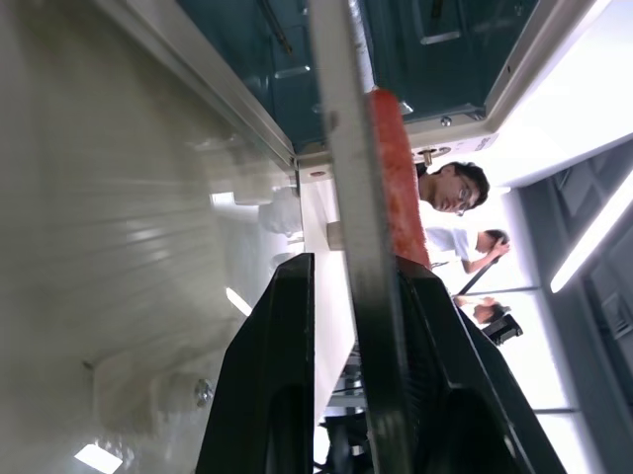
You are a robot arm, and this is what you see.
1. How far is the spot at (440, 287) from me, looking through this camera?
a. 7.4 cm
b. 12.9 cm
a
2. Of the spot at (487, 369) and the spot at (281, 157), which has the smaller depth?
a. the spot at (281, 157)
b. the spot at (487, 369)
b
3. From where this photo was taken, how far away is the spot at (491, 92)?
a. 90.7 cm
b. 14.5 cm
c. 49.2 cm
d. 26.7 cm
d
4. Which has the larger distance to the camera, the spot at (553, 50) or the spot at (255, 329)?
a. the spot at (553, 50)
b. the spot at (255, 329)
a
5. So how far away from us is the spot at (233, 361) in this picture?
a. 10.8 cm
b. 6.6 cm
b
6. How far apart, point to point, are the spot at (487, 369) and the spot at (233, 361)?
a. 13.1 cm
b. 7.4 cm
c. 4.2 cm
c
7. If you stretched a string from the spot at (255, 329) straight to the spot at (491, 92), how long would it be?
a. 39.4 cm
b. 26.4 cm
b
